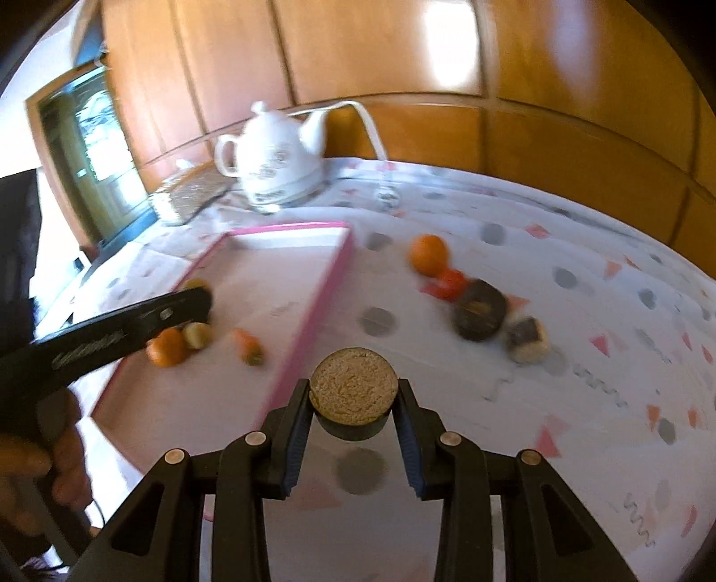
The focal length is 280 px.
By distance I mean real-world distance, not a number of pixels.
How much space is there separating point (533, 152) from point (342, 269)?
0.354 m

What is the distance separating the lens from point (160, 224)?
0.578m

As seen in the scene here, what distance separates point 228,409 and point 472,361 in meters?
0.189

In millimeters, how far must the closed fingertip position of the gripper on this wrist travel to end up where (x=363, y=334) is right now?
94

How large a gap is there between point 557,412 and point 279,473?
19.2 centimetres

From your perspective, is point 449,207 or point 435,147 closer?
point 449,207

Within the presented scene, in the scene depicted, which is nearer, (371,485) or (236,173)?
(371,485)

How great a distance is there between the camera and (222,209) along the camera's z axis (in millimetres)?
487

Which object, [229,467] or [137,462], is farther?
[137,462]

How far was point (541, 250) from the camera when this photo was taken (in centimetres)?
25.3

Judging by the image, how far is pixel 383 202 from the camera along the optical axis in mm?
369

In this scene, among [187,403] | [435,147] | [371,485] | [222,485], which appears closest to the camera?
[222,485]

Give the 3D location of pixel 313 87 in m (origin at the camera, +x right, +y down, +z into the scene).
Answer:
(-0.073, -0.433, 0.400)

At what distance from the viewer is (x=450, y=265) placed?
0.878ft

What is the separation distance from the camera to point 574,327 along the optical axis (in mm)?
195

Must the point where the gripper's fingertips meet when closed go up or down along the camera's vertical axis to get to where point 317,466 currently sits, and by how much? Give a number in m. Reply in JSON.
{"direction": "down", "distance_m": 0.061}

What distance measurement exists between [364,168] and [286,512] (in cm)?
49.2

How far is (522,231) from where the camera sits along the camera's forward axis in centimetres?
26.3

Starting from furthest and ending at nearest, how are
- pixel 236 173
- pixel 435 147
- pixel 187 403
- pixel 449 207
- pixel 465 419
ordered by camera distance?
pixel 236 173 > pixel 435 147 > pixel 449 207 > pixel 187 403 > pixel 465 419

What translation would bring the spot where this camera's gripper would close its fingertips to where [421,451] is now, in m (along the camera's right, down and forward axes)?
(0.020, 0.005, -0.056)

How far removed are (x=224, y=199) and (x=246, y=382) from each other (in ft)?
1.692

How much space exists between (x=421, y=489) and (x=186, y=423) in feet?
0.645

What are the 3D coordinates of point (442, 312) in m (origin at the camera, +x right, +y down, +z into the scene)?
(0.077, 0.001, 0.226)

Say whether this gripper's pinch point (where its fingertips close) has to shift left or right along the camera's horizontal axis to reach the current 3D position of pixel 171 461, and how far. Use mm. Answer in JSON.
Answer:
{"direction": "left", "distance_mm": 55}

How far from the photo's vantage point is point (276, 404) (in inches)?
6.63

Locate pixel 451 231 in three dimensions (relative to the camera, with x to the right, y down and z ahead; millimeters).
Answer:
(118, -95, 301)

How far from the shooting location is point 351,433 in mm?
100
